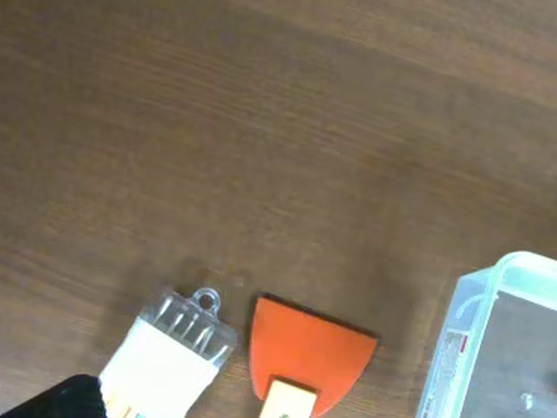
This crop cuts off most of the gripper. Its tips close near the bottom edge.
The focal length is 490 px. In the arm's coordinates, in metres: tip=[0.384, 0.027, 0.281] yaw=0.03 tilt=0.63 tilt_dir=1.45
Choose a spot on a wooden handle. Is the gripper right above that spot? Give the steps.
Wooden handle: pixel (287, 408)
Going straight down, the gripper lands at: (297, 330)
Offset right in the picture ≈ -0.006 m
Offset up in the picture ≈ -0.055 m
Picture right, in the arm's axes = (cos(yaw), sin(yaw)) = (cos(0.03), sin(0.03)) = (1.000, 0.030)
Picture up, in the arm's axes = (-sin(yaw), cos(yaw)) = (-0.030, 1.000)
Move = offset right × picture right + offset up × picture up = -0.006 × (1.000, 0.030) + (-0.055) × (-0.030, 1.000) = (-0.004, -0.055) m
Target = tip + move = (0.384, 0.027) + (-0.004, -0.055) = (0.380, -0.028) m
Length of the move = √((-0.004)² + (-0.055)²) = 0.055 m
Lined up (within 0.02 m)? 0.055 ≥ 0.02, so no
